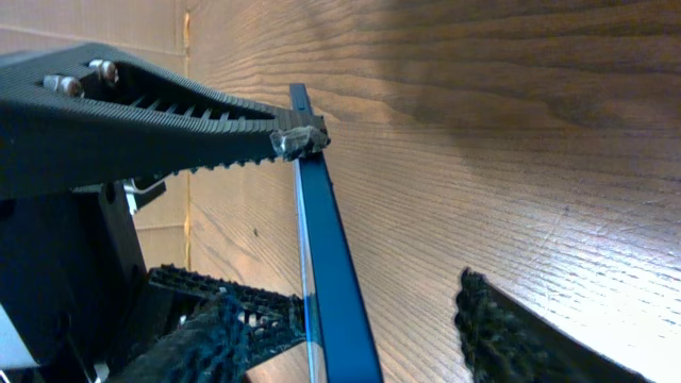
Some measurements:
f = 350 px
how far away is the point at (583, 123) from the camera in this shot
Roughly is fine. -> about 14 centimetres
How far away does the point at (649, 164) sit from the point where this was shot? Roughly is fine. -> about 12 centimetres
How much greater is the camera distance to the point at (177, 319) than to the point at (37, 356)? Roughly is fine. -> about 5 centimetres
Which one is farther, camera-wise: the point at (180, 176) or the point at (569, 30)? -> the point at (180, 176)
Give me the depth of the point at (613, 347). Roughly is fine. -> about 13 centimetres
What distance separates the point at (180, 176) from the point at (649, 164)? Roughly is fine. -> about 81 centimetres
